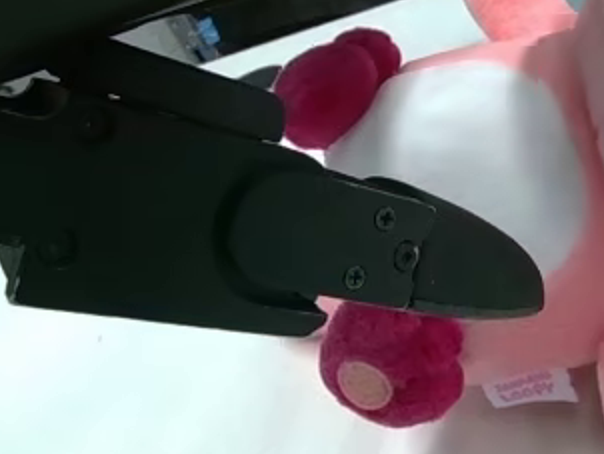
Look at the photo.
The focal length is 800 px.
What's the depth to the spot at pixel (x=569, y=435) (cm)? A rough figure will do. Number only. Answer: 20
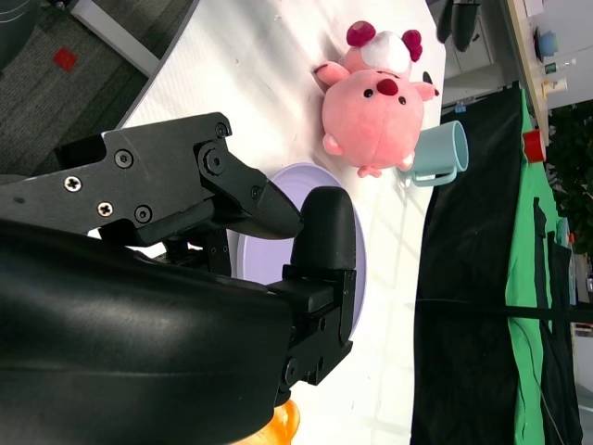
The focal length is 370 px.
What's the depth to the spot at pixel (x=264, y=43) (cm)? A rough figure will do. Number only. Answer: 38
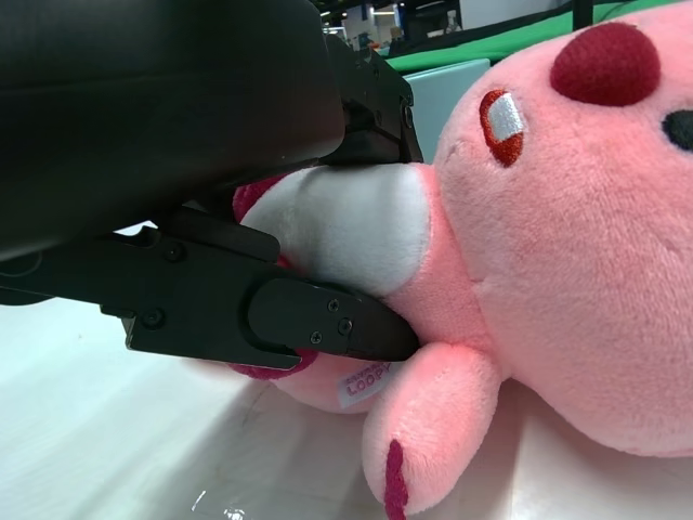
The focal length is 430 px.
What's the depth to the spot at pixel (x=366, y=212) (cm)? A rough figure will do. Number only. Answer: 11
